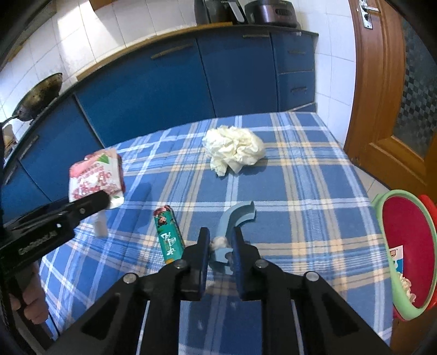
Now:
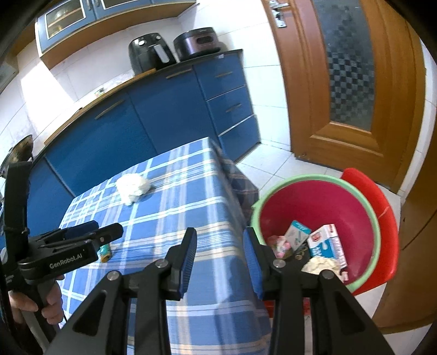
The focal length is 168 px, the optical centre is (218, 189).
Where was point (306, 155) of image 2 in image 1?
[359, 160]
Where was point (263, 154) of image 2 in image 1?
hidden
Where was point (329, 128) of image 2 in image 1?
[389, 141]
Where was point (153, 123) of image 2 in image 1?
[218, 81]
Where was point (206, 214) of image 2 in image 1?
[361, 220]
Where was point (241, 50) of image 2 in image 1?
[316, 35]
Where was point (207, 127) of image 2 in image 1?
[271, 102]
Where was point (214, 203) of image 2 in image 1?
[366, 206]
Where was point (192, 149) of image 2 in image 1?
[304, 121]
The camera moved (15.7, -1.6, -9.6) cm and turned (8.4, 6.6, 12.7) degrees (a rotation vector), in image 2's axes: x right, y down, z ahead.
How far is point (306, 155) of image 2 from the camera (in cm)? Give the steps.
Match in image 1: (359, 160)
Lens distortion: too large to triangulate
Depth ~ 98.2 cm
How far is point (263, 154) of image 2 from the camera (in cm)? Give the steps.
Match in image 1: hidden, so can't triangulate
Depth ~ 122.0 cm
